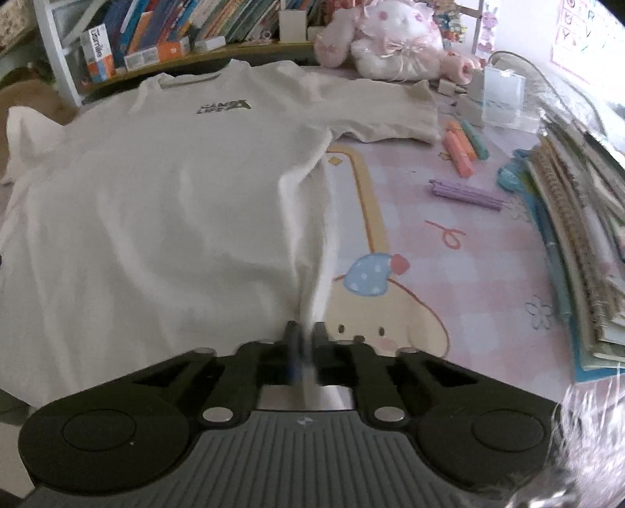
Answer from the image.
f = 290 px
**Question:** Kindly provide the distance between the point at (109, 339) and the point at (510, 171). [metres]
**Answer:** 0.417

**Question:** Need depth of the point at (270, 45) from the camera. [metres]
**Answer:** 0.452

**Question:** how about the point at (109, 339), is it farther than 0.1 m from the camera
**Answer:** yes

